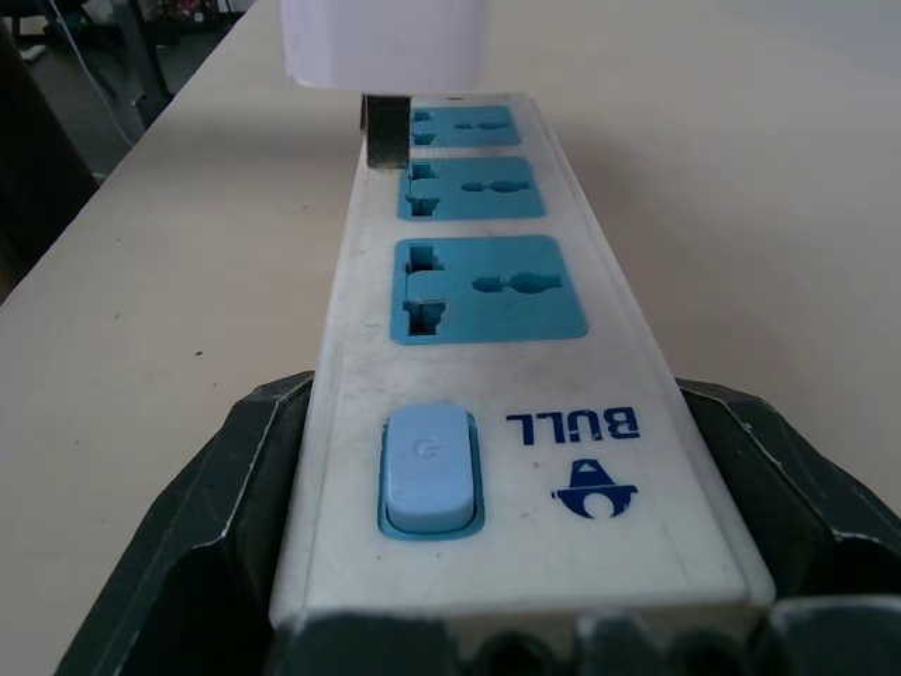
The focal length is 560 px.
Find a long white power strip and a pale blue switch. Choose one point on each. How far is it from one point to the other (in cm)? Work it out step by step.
Long white power strip: pixel (577, 416), depth ≈ 7.4 cm
Pale blue switch: pixel (430, 486), depth ≈ 6.5 cm
Difference in the image plane ≈ 2.1 cm
Depth difference = 7.4 − 6.5 = 0.9 cm
Distance = √(difference in the image plane² + depth difference²) = √(2.1² + 0.9²) = 2.3 cm
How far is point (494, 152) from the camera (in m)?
0.14
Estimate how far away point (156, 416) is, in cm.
13.0
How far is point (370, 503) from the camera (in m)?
0.07
